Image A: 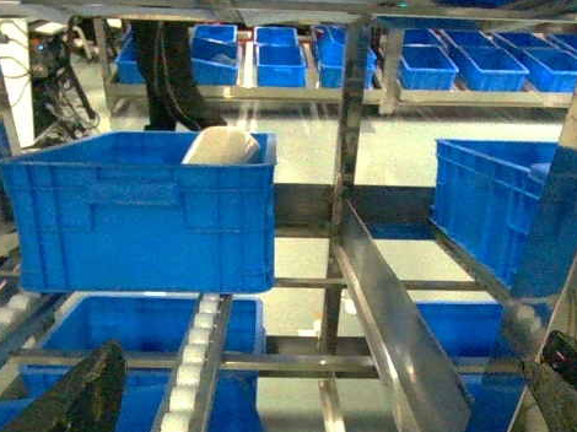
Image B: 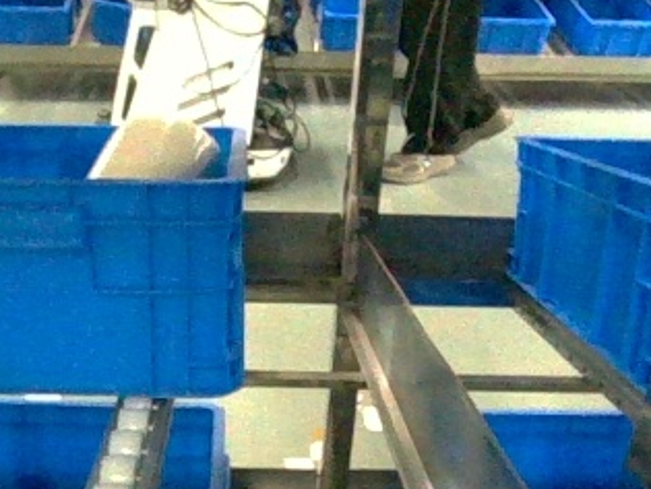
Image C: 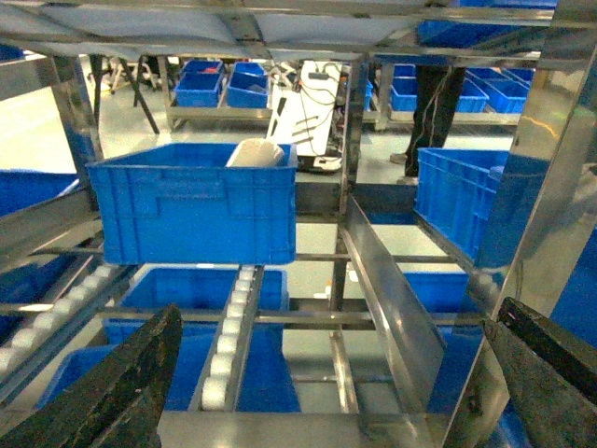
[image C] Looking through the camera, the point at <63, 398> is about 0.067 meters away.
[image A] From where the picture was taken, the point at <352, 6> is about 0.667 meters away.
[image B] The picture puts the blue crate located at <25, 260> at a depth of 0.572 meters.
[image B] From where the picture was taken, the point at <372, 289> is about 0.876 meters away.
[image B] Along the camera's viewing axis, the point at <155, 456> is 0.557 meters out.
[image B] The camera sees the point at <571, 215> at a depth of 0.848 meters.
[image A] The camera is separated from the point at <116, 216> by 0.586 meters.
